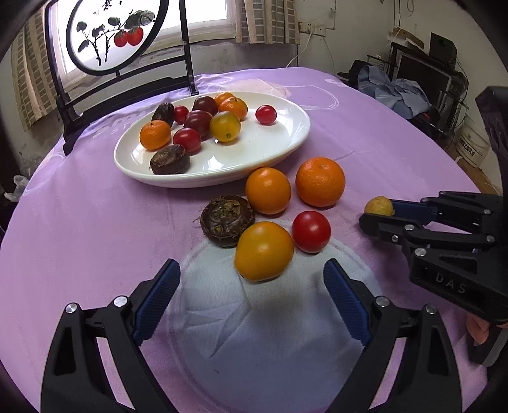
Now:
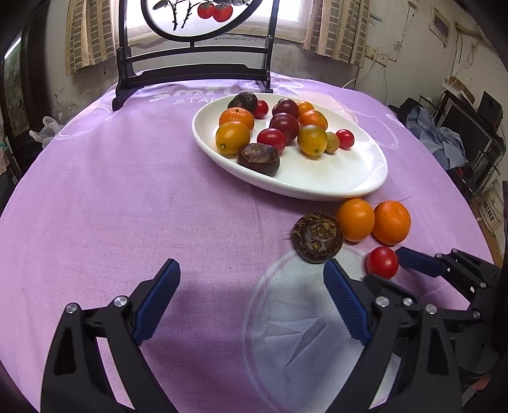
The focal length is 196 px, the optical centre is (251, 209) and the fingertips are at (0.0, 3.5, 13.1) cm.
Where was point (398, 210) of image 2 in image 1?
[322, 165]
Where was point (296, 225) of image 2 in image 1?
[202, 213]
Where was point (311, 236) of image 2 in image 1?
[214, 220]
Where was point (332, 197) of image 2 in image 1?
[241, 174]
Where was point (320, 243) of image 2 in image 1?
[223, 225]
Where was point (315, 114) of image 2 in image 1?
[230, 101]
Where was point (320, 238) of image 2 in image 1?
[223, 220]
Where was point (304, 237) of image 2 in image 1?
[208, 222]
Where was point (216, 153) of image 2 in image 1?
[126, 169]
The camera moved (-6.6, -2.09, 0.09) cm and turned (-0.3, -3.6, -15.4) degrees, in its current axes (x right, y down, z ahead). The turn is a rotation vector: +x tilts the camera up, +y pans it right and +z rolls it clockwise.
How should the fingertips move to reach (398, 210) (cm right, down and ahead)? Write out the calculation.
Match in image 1: (322, 165)
Lens distortion: too large to triangulate
Depth by eye: about 15.2 cm
Right of the camera: about 14.5 cm
Down from the camera: about 0.1 cm
From the fingertips = (right, down, depth) - fingertips = (14.5, 0.1, 15.2) - (0.0, 3.5, 13.1) = (14.5, -3.4, 2.1) cm
Between the fingers? no
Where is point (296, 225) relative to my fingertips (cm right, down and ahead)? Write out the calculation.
Match in image 1: (202, 213)
Lens distortion: small
With the camera's turn undone = (202, 213) rotated by (0.3, 3.6, 15.4) degrees = (216, 201)
Parallax in x = 216 - 296 = -80 px
Pixels from centre = 216 - 251 = -35 px
Depth = (focal length * move right - pixels from centre * move ahead) / parallax = (196 * (-6.6) - (-35) * 0.09) / (-80) = (-1293.6 - (-3.15)) / (-80) = -1290.45 / (-80) = 16.1 cm
Right of the camera = (x - centre x) * depth / focal length = (296 - 251) * 16.1 / 196 = 3.7 cm
Down from the camera = (y - centre y) * depth / focal length = (225 - 209) * 16.1 / 196 = 1.3 cm
From the fingertips = (right, down, depth) - fingertips = (3.7, 1.3, 16.1) - (0.0, 3.5, 13.1) = (3.7, -2.2, 3.0) cm
Between the fingers? no
